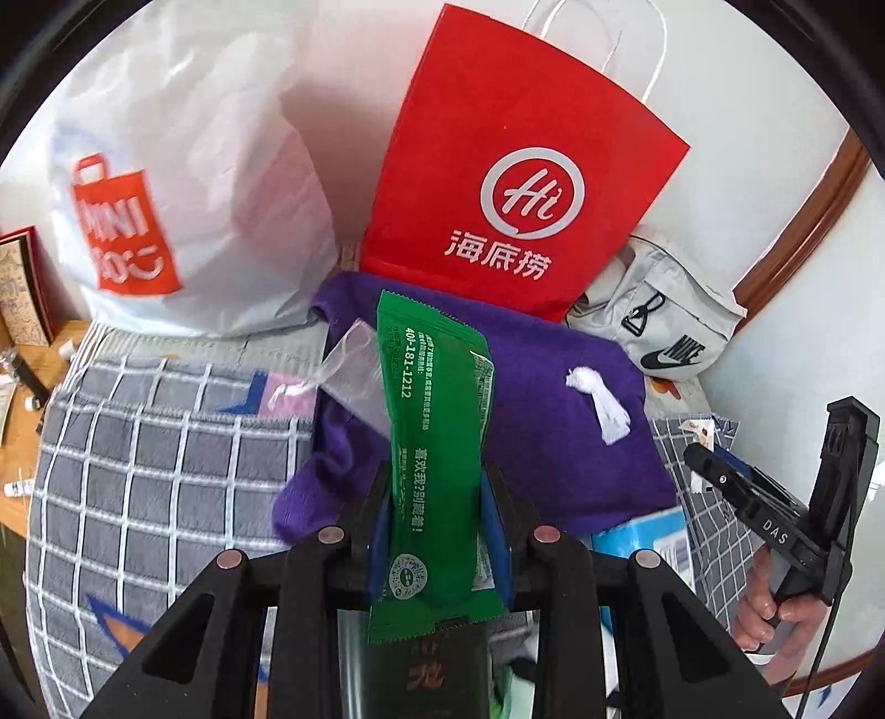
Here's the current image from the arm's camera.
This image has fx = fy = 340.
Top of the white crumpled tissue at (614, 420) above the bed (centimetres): 2.8
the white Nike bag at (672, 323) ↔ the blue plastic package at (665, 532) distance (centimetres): 26.0
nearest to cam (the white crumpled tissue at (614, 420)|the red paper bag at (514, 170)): red paper bag
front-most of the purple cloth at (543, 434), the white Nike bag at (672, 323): purple cloth
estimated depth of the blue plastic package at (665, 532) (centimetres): 22.1
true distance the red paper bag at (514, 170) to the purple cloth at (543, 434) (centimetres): 22.7
